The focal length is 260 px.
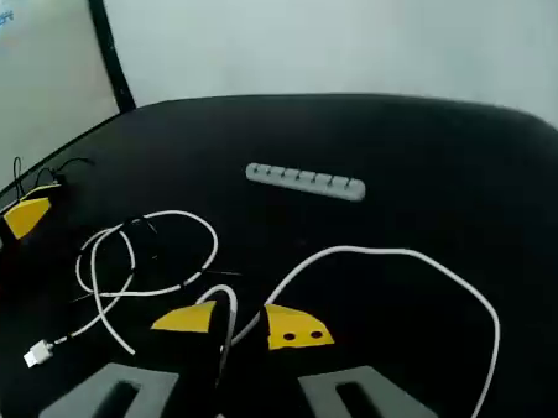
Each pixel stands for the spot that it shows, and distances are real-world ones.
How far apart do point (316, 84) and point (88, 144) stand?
2.089 feet

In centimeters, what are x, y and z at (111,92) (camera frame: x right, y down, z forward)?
(-60.4, -42.3, 74.2)

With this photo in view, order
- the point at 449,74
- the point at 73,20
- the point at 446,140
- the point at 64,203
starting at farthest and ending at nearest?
1. the point at 73,20
2. the point at 449,74
3. the point at 64,203
4. the point at 446,140

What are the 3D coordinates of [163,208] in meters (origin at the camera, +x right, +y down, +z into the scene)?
(-0.122, 0.001, 0.261)

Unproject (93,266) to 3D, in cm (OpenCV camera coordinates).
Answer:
(-16.9, 5.9, 19.4)

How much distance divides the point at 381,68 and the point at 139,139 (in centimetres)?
51.7

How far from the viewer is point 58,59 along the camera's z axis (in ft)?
1.698

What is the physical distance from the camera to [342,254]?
0.178 m

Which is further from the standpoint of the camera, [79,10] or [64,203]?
[79,10]

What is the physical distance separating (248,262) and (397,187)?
148mm

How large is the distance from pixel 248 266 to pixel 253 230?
0.038 meters

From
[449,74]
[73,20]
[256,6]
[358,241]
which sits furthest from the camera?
[73,20]

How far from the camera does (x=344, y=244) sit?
0.185 metres

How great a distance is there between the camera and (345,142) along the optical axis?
0.305 m

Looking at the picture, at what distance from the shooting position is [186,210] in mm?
251

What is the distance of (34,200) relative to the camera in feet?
0.492

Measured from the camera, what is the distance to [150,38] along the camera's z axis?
0.577 metres

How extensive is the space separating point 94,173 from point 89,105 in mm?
532

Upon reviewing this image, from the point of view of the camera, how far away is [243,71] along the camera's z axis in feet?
1.794

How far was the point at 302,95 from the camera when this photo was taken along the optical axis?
0.503 metres

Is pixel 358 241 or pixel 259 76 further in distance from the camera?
pixel 259 76

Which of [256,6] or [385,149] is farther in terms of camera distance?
[256,6]

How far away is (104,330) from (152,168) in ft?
0.854
